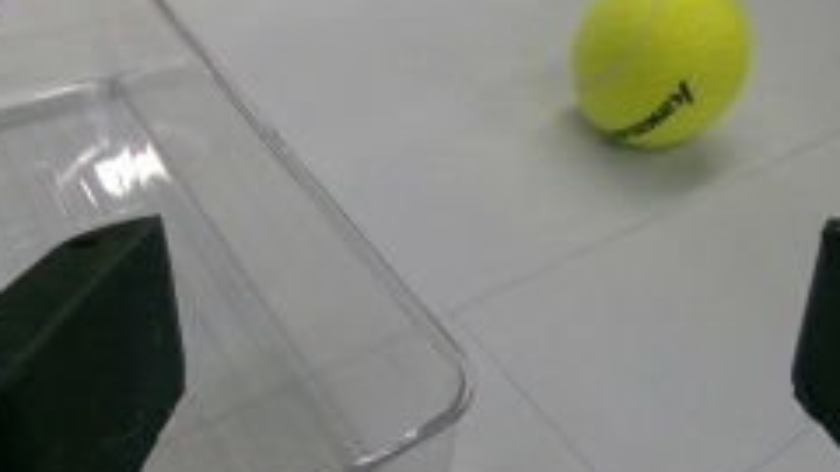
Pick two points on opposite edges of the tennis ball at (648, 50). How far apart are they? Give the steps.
Actual size: about 6.3 cm
Endpoints: (582, 17), (735, 93)
Size in pixels = sqrt((735 - 582)^2 + (93 - 17)^2) = 171 px
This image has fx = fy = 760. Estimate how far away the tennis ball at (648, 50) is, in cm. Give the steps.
Depth = focal length * actual size / size in pixels = 760 * 6.3 / 171 = 28.0 cm
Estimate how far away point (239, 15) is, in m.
0.363
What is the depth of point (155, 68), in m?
0.244
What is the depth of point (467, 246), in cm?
26.3
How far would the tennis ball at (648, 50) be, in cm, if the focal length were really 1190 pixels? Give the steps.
Depth = focal length * actual size / size in pixels = 1190 * 6.3 / 171 = 43.8 cm
